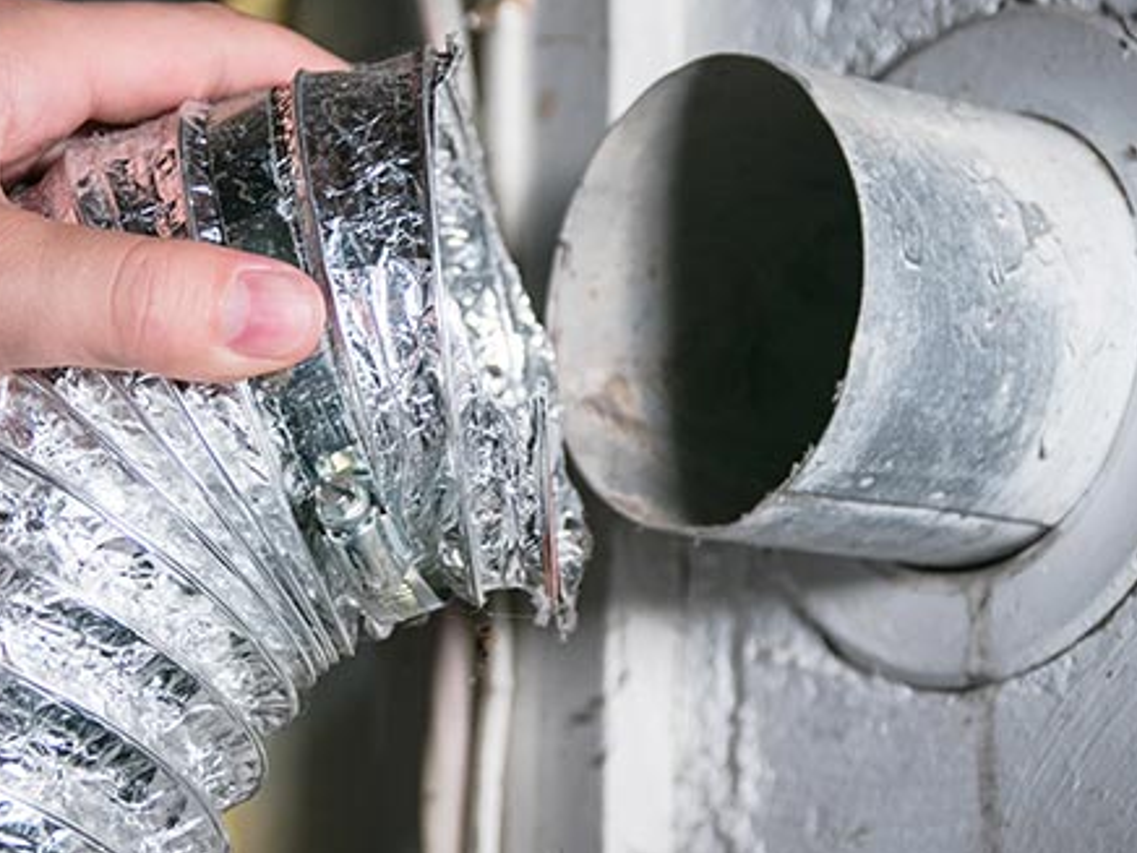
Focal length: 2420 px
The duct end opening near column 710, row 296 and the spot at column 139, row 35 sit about 13.6 cm from each other.
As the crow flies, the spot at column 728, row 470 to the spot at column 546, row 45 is 13.7 cm.
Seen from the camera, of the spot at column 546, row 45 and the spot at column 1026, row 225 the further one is the spot at column 546, row 45.
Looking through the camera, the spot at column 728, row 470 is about 52.5 cm away.
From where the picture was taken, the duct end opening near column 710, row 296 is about 53.0 cm away.
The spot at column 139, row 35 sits 51.4 cm from the camera.
